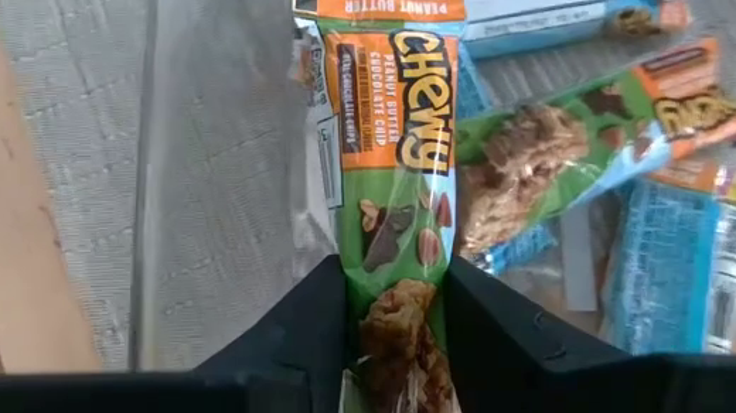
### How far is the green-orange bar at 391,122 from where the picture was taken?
Depth: 0.091 m.

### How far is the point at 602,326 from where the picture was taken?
Depth: 0.147 m.

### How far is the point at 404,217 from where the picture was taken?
Depth: 0.089 m.

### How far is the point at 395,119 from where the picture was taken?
Depth: 0.091 m.

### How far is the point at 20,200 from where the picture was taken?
Depth: 0.158 m.

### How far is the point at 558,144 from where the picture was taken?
Depth: 0.123 m.

